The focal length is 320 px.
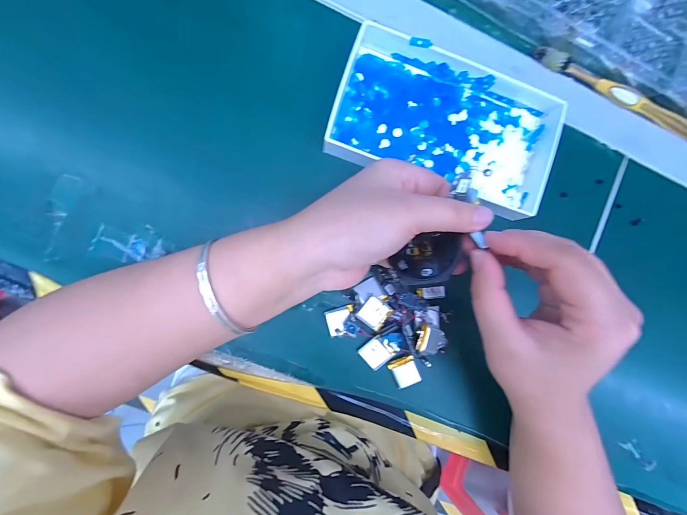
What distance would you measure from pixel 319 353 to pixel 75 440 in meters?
0.15

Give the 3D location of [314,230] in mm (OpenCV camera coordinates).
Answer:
(-15, -15, 171)

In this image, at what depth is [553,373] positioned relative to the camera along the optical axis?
16.8cm

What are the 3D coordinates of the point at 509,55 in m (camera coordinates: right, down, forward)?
(0.150, -0.182, 0.284)

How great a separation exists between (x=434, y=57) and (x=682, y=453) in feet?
1.40

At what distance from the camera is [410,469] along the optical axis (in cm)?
37.0

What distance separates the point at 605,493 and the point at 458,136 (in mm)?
282

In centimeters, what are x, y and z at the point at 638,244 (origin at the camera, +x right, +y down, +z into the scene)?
(35.8, -1.6, 38.0)

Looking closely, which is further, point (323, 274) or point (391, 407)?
point (391, 407)

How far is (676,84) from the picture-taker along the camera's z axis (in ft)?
0.95

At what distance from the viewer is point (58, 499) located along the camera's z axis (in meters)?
0.16

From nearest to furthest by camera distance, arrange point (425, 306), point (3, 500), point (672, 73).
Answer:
point (3, 500) → point (425, 306) → point (672, 73)

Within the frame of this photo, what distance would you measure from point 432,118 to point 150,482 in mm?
334

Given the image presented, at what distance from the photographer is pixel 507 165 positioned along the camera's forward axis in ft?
0.88

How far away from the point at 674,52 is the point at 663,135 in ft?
0.24

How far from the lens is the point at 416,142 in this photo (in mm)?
262

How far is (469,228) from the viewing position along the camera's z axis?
0.19 metres

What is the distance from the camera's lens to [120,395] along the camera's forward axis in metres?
0.18

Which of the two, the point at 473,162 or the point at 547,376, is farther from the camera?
the point at 473,162

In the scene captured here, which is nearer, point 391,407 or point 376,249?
point 376,249

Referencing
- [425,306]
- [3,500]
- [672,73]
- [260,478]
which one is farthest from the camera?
[672,73]

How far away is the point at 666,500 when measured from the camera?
0.29m

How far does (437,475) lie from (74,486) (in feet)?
1.25
